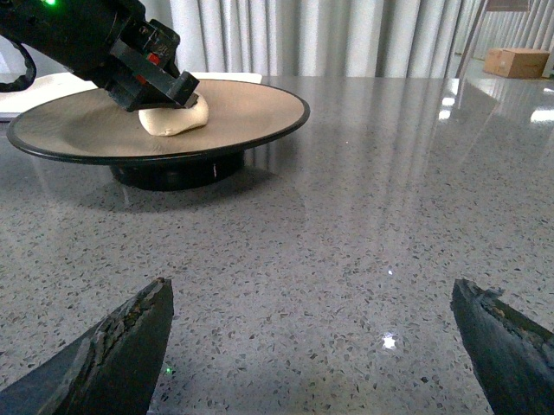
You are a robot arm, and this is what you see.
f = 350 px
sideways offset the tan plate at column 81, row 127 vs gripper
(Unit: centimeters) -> 16.9 centimeters left, approximately.
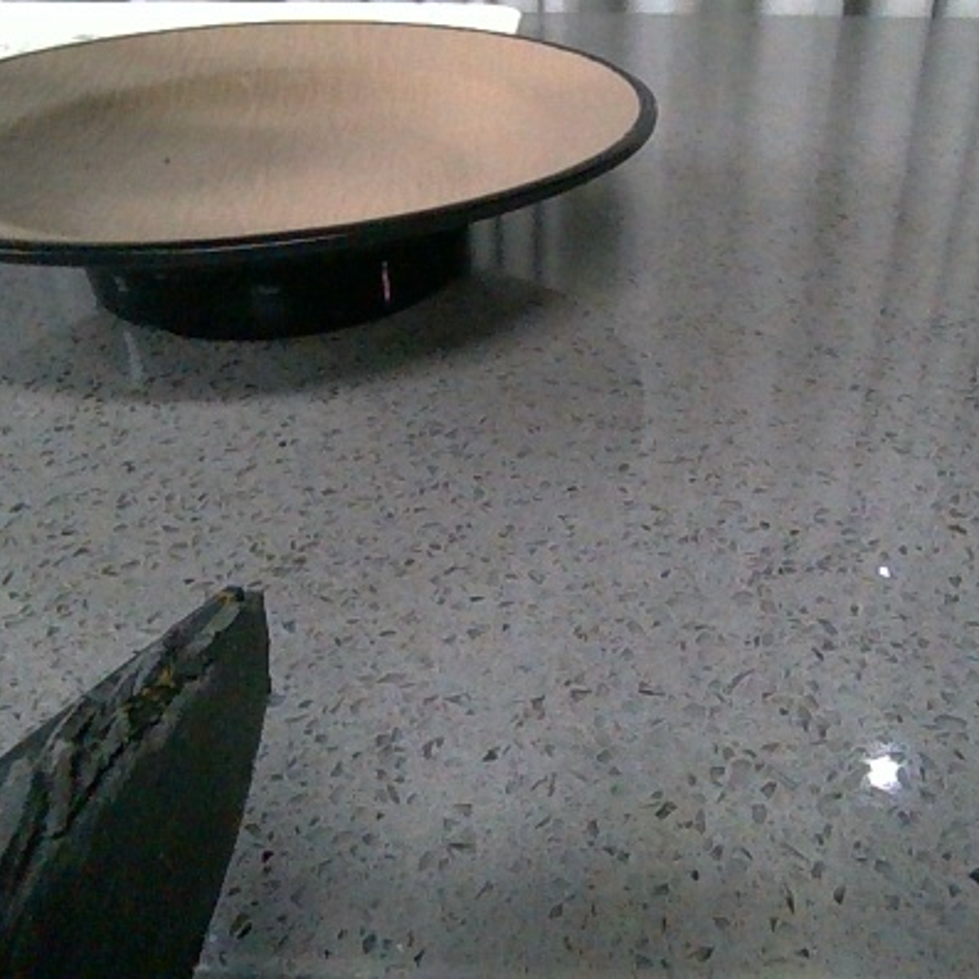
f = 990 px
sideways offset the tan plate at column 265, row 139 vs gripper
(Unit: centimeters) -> 11.0 centimeters left, approximately.
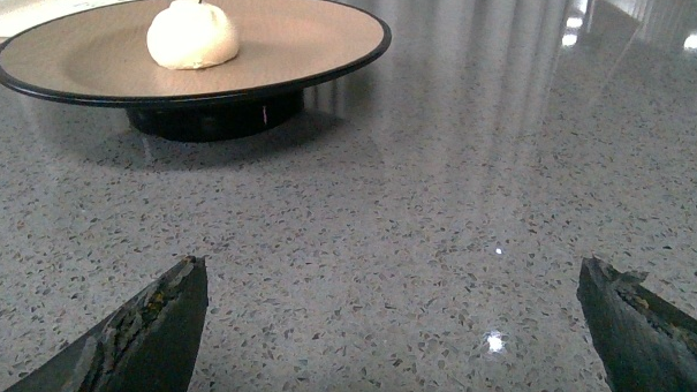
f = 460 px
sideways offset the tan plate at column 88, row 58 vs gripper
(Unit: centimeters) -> 16.8 centimeters left, approximately.
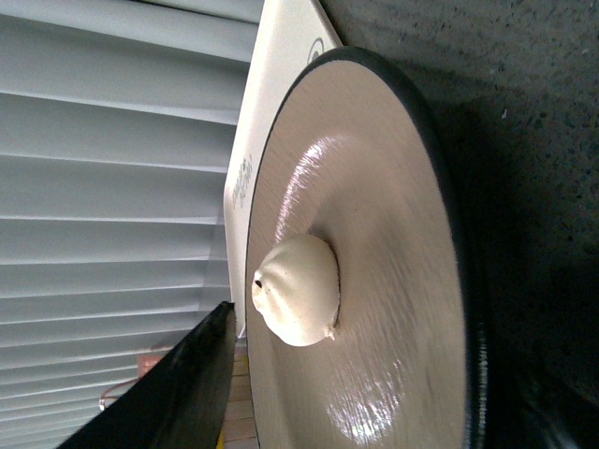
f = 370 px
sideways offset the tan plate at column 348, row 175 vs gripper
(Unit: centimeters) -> 1.3 centimeters right, approximately.
